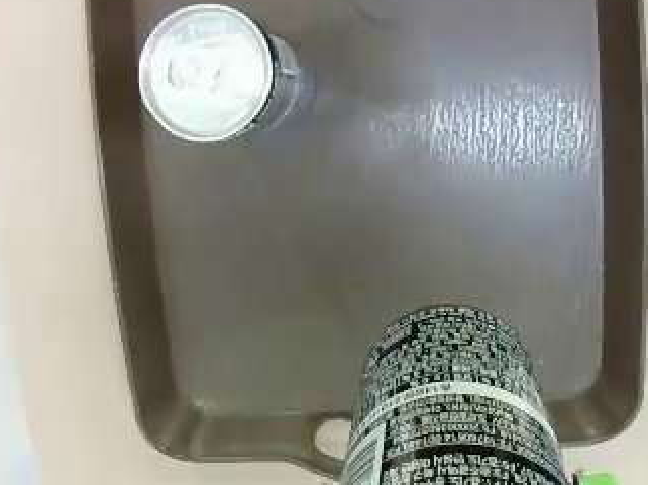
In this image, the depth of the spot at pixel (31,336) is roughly forty-three centimetres.
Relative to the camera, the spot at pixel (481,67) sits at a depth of thirty-seven centimetres.
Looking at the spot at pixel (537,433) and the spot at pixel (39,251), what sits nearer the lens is the spot at pixel (537,433).
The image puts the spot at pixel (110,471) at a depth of forty-five centimetres.
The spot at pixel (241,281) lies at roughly forty-one centimetres from the camera.
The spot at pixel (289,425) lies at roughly forty-two centimetres from the camera.
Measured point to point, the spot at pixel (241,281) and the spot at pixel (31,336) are fifteen centimetres apart.
